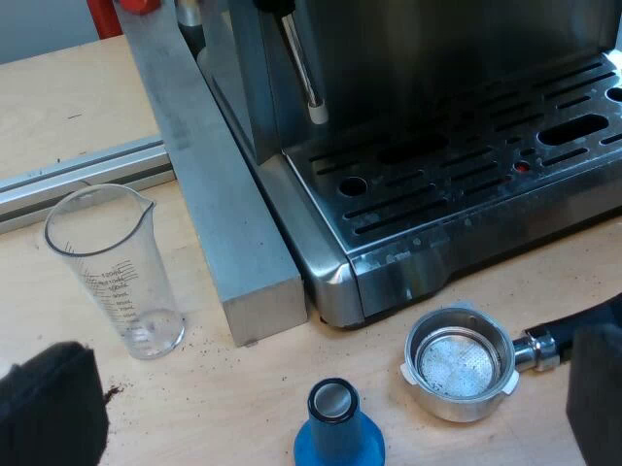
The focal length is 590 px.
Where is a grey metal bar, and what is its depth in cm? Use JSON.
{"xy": [219, 213], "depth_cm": 40.1}
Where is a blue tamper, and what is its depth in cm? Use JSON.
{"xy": [338, 433], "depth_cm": 28.4}
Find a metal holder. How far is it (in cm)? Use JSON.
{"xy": [460, 361], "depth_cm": 35.0}
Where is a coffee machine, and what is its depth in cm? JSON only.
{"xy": [437, 195], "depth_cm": 39.1}
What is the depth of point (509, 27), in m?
0.438
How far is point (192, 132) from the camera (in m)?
0.463
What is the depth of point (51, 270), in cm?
44.5
